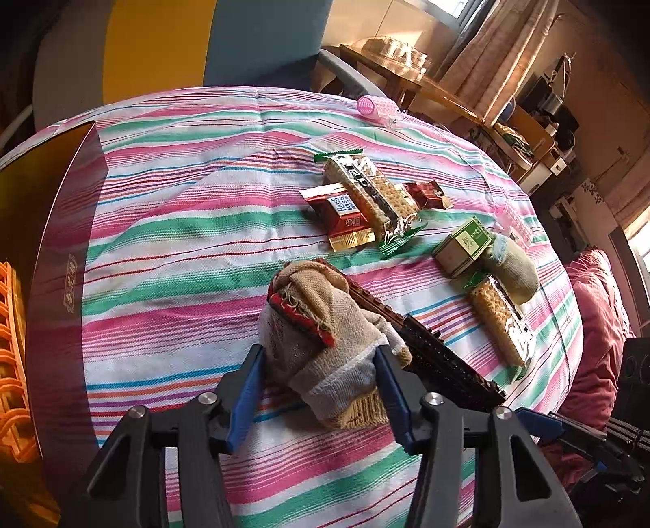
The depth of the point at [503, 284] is two hundred millimetres.
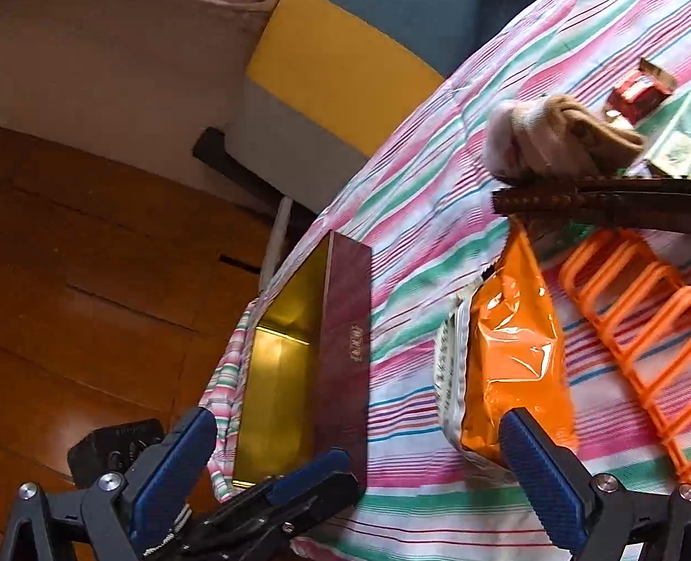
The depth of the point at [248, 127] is one thousand one hundred thirty-six millimetres.
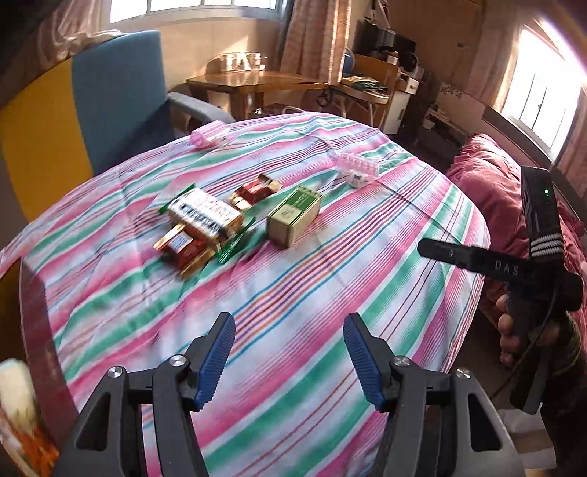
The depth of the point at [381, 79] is one thousand three hundred nineteen millimetres.
